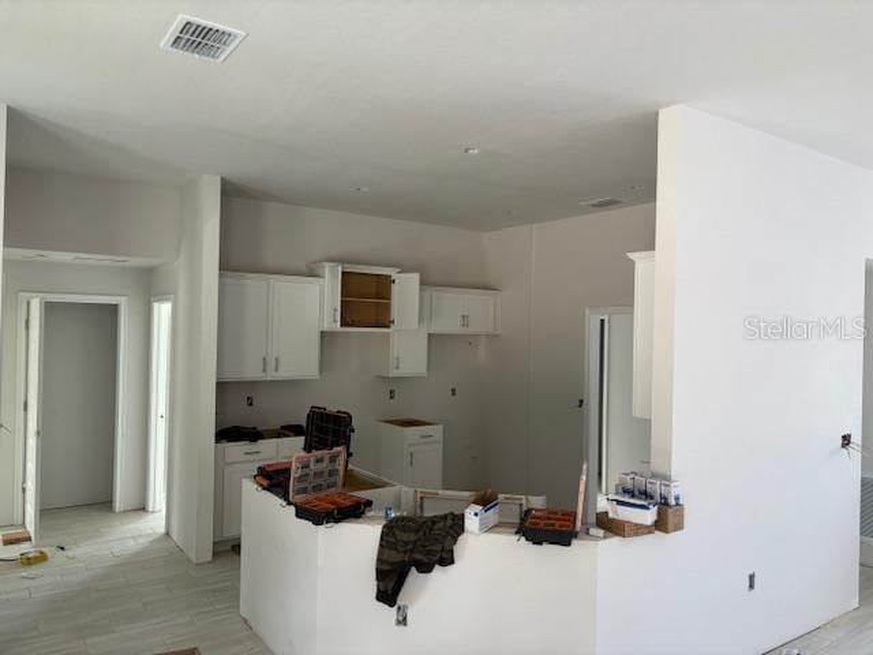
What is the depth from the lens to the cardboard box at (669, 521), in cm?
322.3
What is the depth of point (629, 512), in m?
3.193
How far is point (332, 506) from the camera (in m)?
3.334
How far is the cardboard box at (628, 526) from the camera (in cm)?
314.6
